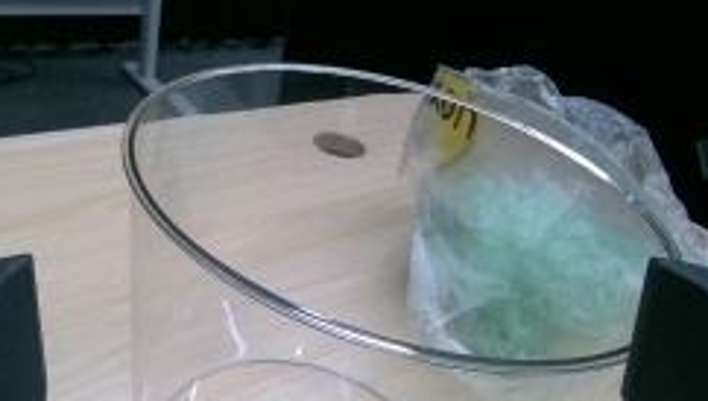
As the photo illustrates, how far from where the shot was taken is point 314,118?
22.7 centimetres

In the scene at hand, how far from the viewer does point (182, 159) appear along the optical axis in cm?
19.5

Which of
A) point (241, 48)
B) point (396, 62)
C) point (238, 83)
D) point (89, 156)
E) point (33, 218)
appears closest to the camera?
point (238, 83)

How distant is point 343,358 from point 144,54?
220.4 centimetres

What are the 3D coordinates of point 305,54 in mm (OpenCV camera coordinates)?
(-127, -369, 1632)

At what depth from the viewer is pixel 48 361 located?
0.289 meters

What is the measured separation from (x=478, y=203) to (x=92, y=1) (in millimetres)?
2048

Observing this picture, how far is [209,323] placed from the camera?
13.7cm

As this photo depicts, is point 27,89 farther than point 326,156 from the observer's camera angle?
Yes

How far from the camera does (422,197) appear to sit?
0.766 ft

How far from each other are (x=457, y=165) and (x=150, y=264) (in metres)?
0.121

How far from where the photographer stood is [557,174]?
0.218 meters

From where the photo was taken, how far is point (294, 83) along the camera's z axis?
222 mm

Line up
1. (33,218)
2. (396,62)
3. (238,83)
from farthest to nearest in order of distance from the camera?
(396,62), (33,218), (238,83)

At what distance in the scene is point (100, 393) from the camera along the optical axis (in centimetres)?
28.2

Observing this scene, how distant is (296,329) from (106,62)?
2.437m

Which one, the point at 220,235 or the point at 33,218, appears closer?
the point at 220,235

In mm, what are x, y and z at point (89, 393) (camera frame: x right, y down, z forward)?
(-124, 90, 280)

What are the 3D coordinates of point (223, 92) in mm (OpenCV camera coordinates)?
(-43, -35, 206)

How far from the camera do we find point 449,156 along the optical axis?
23.2cm

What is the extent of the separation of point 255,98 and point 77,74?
7.257ft

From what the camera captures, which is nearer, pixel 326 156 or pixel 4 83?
pixel 326 156
